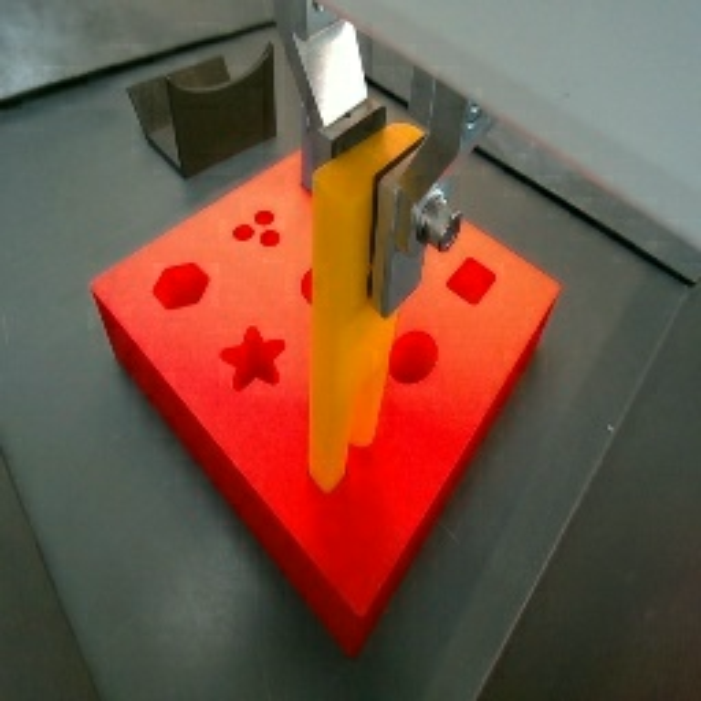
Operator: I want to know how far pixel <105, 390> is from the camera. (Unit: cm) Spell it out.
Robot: thirty centimetres
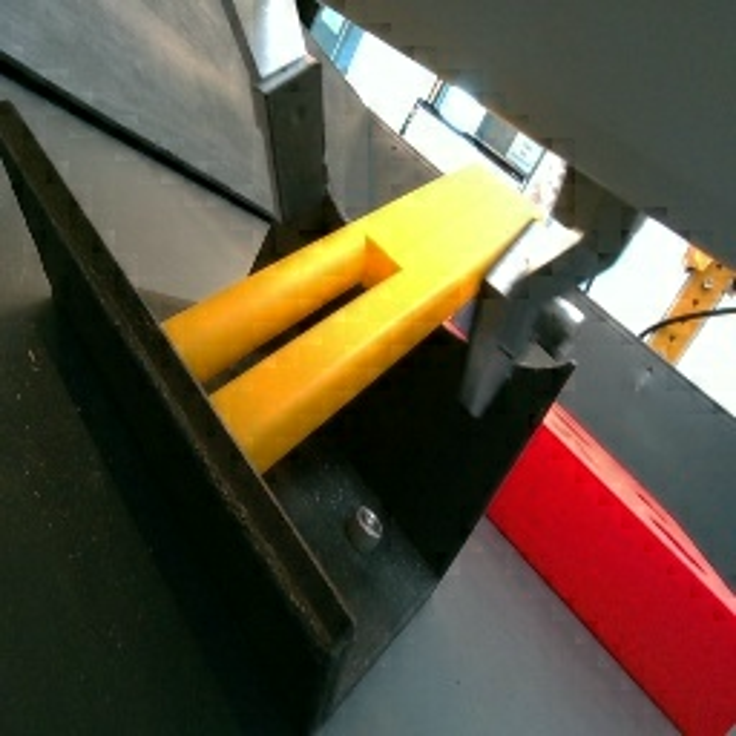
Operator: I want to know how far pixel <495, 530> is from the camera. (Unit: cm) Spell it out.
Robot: twenty-four centimetres
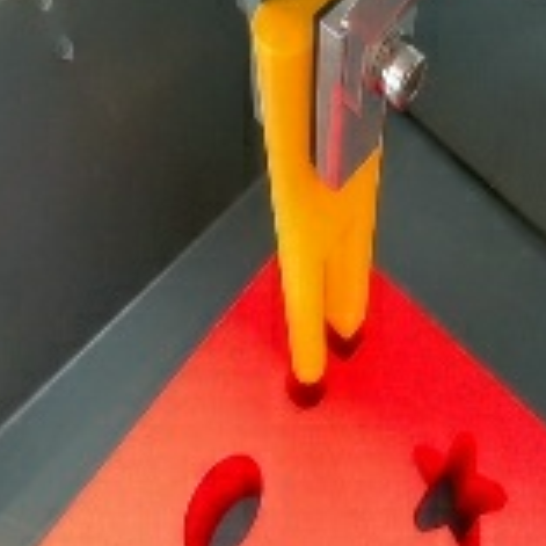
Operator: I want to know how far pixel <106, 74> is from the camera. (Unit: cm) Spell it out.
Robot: twenty-seven centimetres
